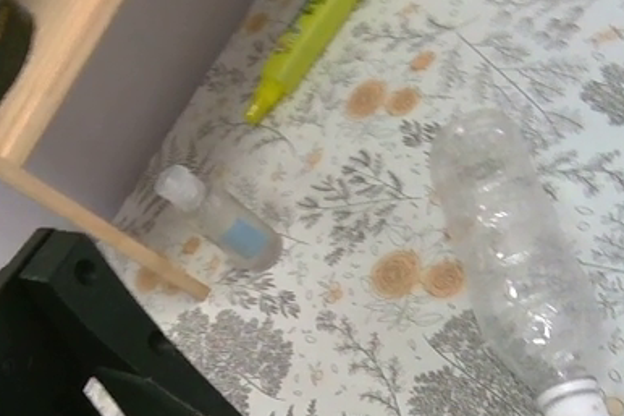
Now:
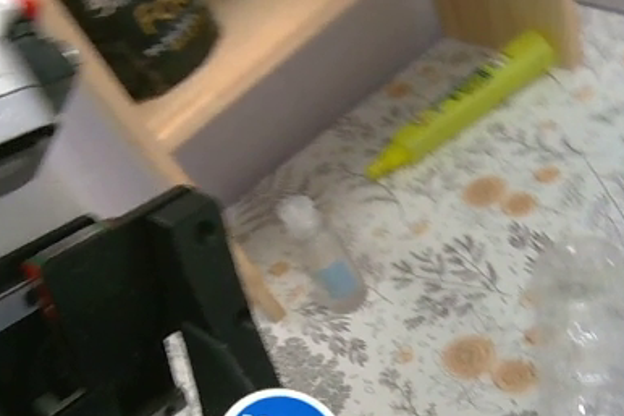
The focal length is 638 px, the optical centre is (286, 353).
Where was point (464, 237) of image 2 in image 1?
[360, 152]
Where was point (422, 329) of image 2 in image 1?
[344, 261]
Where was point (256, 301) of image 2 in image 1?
[176, 289]
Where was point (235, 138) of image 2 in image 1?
[106, 127]
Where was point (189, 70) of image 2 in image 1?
[15, 72]
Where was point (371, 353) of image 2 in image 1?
[301, 302]
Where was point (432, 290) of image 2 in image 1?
[343, 218]
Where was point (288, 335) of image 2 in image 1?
[218, 310]
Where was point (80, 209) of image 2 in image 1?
moved
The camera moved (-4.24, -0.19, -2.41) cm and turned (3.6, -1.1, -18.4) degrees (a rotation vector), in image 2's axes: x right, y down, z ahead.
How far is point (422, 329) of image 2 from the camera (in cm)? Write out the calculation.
Same point in image 1: (344, 261)
Lens distortion: small
With the camera's turn undone = (344, 261) rotated by (-3.6, 1.1, 18.4) degrees = (375, 326)
Parallax in x = 375 − 422 = -47 px
Pixels from centre = 375 − 286 = 89 px
Depth = (focal length × move right − pixels from centre × move ahead) ÷ parallax = (638 × (-4.24) − 89 × (-2.41)) ÷ (-47) = (-2705.12 − (-214.49)) ÷ (-47) = -2490.63 ÷ (-47) = 53.0 cm
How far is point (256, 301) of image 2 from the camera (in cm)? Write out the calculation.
Same point in image 1: (176, 289)
Lens distortion: small
With the camera's turn undone = (176, 289) rotated by (-3.6, 1.1, 18.4) degrees = (208, 300)
Parallax in x = 208 − 256 = -48 px
Pixels from centre = 208 − 286 = -78 px
Depth = (focal length × move right − pixels from centre × move ahead) ÷ parallax = (638 × (-4.24) − (-78) × (-2.41)) ÷ (-48) = (-2705.12 − 187.98) ÷ (-48) = -2893.1 ÷ (-48) = 60.3 cm
